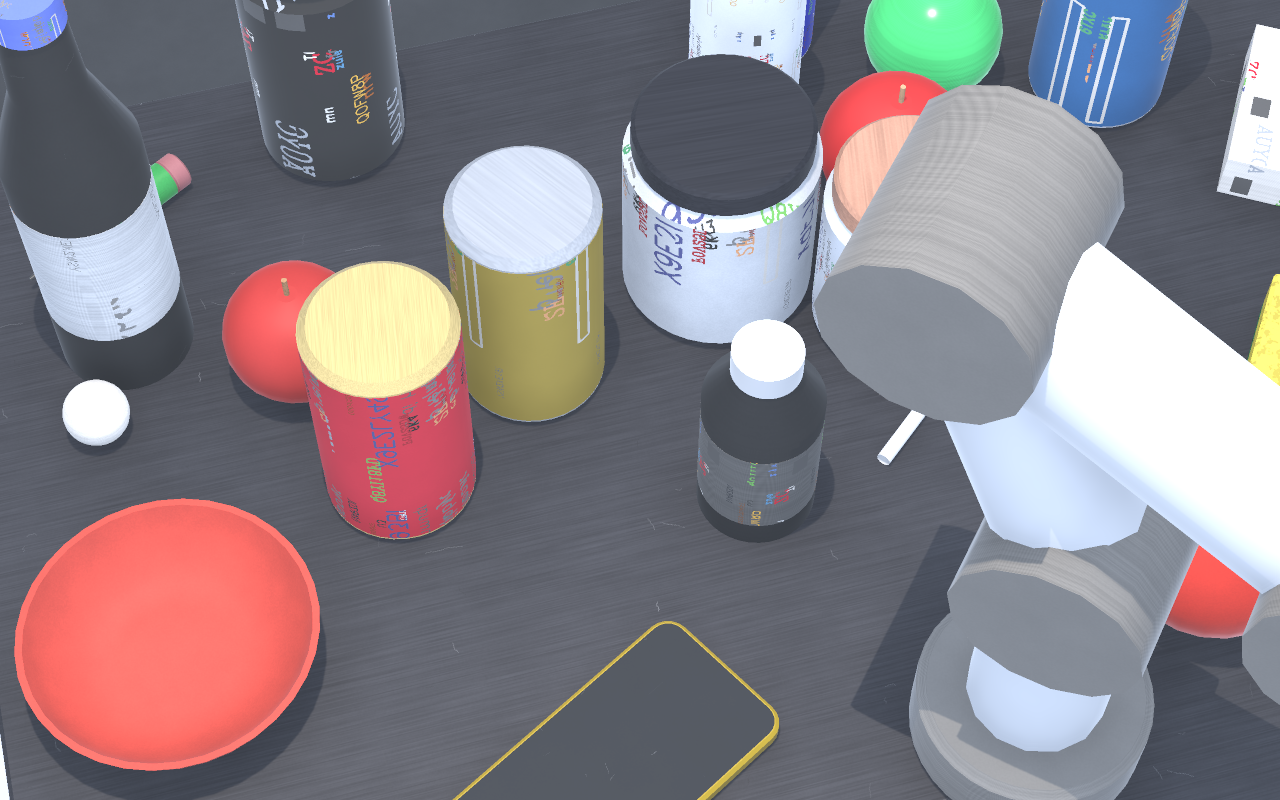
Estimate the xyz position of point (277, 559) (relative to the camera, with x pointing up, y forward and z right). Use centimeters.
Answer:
(-6.7, 98.7, -15.3)

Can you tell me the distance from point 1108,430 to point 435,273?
444 millimetres

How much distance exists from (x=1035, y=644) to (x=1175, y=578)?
0.178 ft

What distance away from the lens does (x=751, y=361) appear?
3.068ft

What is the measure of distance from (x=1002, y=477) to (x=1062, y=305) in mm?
84

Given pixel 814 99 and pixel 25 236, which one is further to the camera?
pixel 814 99

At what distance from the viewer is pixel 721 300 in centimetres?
103.9

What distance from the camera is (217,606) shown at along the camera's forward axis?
995mm

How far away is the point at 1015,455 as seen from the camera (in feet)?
2.525

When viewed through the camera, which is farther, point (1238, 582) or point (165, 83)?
point (165, 83)

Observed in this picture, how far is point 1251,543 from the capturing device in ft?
2.414

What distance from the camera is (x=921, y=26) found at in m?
1.102

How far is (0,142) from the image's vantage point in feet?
3.091

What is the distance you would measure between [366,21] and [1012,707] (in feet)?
1.359

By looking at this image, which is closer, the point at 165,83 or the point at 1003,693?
the point at 1003,693

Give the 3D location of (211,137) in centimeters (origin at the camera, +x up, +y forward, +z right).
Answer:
(12.8, 113.8, -20.9)

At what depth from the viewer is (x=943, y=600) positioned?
3.291 ft
